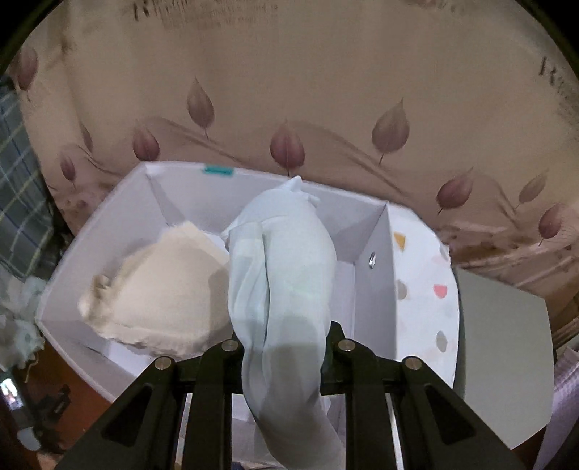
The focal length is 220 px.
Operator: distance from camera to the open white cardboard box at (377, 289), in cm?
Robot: That's 18.6 cm.
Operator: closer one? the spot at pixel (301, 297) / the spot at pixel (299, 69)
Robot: That's the spot at pixel (301, 297).
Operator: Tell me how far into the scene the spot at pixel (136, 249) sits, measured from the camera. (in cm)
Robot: 23.6 cm or so.
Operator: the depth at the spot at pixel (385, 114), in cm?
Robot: The spot at pixel (385, 114) sits about 23.5 cm away.
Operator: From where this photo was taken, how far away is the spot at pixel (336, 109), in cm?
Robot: 25.1 cm from the camera.
